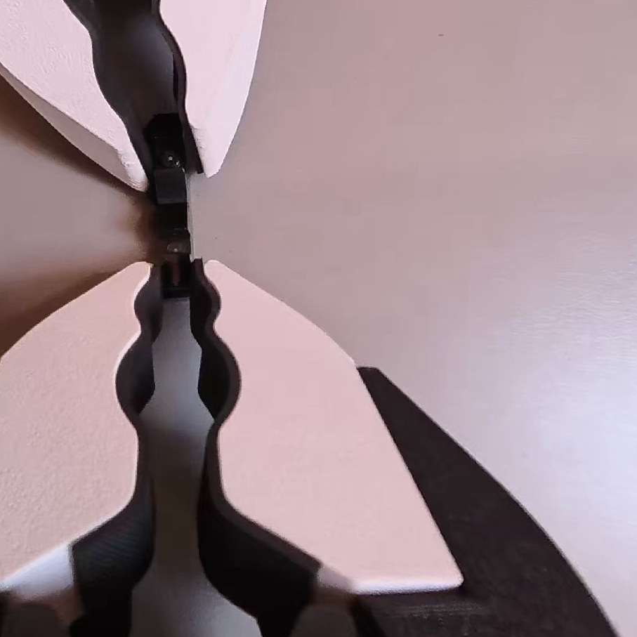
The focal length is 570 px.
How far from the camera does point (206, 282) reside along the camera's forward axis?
118 mm

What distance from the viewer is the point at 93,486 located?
70 mm

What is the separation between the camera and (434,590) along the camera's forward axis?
0.07 metres

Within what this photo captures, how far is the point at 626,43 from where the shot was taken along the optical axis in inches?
6.68

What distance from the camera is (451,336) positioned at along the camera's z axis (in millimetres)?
158

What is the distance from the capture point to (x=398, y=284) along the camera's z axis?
15.7cm

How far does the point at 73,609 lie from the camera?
0.214 feet

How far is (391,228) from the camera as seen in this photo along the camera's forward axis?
158 millimetres

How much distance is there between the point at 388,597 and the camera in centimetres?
6.7
